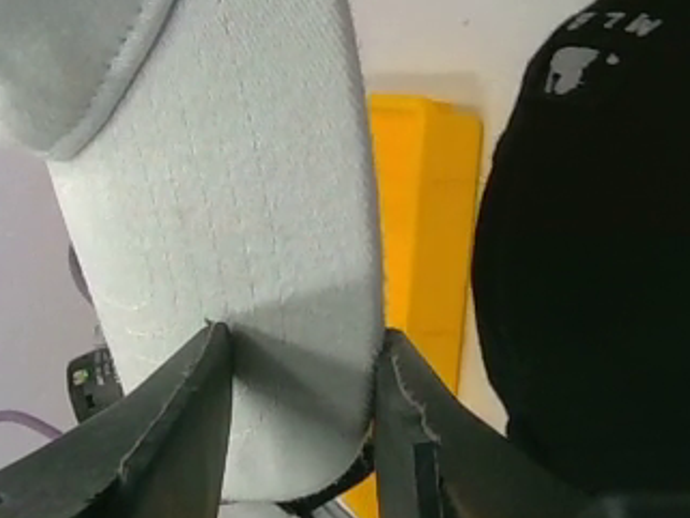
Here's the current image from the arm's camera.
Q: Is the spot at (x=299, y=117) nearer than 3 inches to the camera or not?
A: No
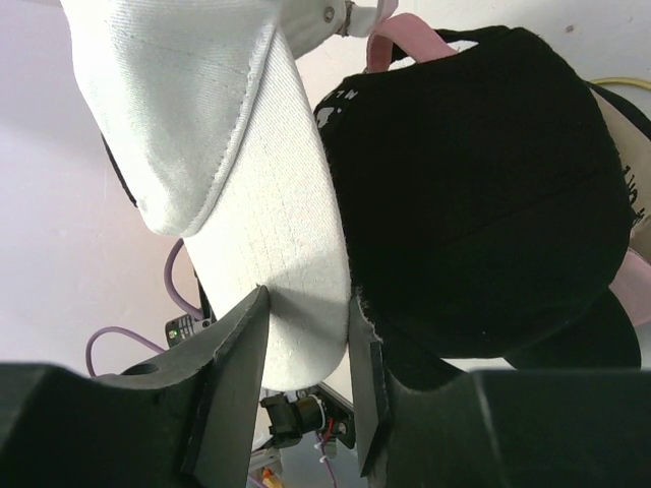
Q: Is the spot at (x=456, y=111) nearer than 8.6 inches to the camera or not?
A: Yes
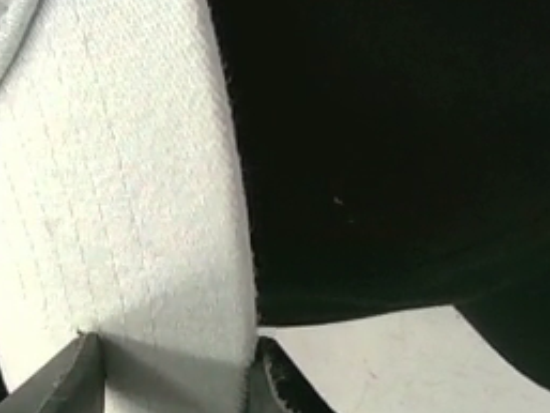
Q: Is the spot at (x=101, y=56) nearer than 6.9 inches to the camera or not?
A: Yes
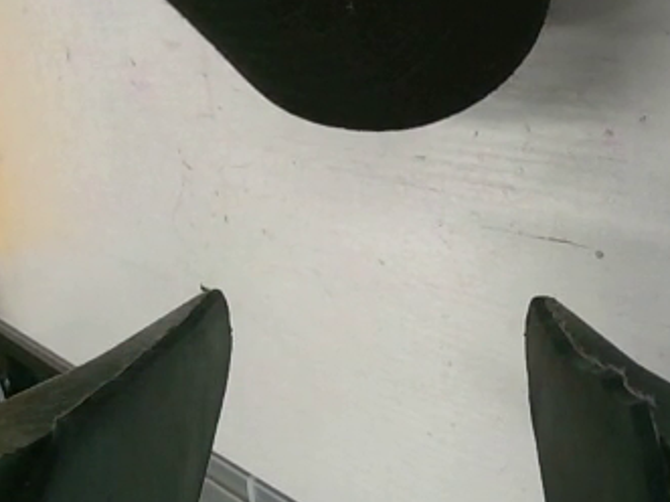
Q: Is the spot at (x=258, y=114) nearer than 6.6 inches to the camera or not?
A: No
